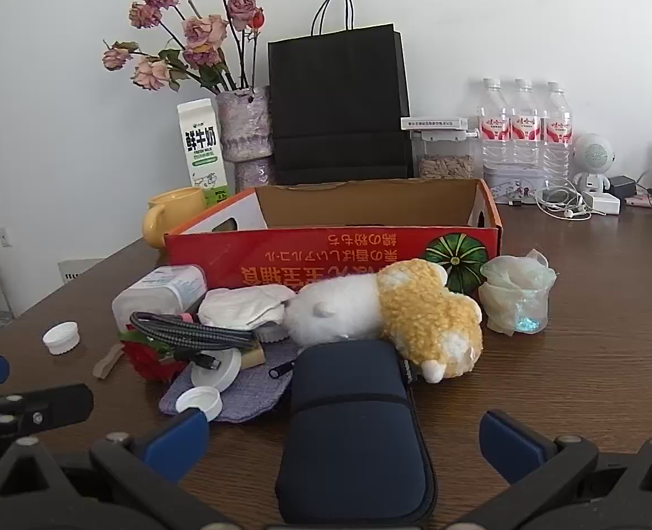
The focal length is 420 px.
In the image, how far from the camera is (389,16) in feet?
2.387

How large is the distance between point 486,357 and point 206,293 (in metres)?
0.273

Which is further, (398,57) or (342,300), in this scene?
(398,57)

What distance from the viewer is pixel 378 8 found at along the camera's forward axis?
0.727 m

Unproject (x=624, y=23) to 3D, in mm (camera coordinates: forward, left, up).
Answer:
(569, -579, 512)

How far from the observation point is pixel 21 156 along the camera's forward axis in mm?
1172

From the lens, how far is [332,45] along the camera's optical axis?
0.695 metres

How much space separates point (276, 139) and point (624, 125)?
27.81 inches

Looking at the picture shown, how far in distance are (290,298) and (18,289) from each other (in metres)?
1.737

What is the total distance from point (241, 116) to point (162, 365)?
618 mm

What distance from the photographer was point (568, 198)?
0.629 m

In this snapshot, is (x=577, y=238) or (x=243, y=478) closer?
(x=243, y=478)

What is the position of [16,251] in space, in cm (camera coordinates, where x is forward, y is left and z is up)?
(136.6, 126.8, 9.7)

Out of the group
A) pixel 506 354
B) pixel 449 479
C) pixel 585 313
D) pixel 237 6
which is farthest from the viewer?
pixel 237 6

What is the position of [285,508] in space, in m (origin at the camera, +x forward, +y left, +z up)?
(0.157, 0.019, -0.104)

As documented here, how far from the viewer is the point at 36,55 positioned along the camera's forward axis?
1000 mm

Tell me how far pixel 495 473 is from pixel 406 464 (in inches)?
2.26

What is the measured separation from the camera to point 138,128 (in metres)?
0.991

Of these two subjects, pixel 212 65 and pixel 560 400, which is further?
pixel 212 65

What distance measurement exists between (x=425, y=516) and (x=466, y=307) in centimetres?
13.6

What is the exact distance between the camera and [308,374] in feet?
0.787

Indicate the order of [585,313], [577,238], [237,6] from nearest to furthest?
[585,313] → [577,238] → [237,6]

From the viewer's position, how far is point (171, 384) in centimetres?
28.3
